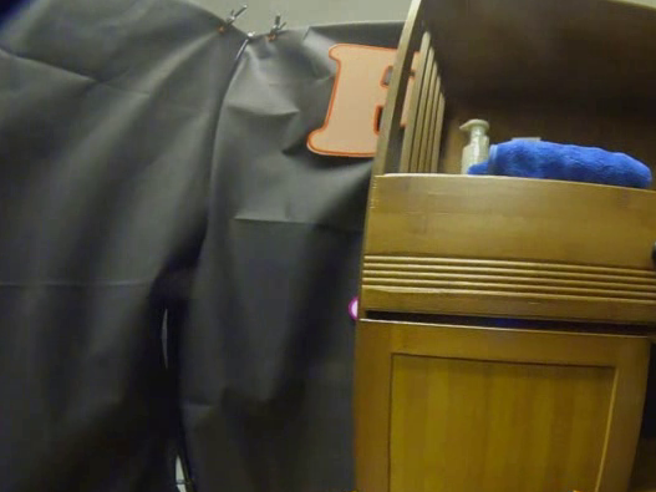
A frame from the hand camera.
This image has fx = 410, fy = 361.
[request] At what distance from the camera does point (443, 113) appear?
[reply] 75.5cm.
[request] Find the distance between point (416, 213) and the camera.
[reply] 35.9cm.
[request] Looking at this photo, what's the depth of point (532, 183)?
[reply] 32.2cm.
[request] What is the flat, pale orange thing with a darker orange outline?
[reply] It looks like a large decorative letter, partly hidden from view.
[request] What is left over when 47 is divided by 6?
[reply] The remainder is 5, because 6 times 7 is 42.
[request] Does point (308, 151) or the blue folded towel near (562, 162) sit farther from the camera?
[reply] Point (308, 151).
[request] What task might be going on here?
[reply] Possibly tidying or wiping furniture, but it's unclear
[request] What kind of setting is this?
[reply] Indoors, by a wooden cabinet and dark sheeting
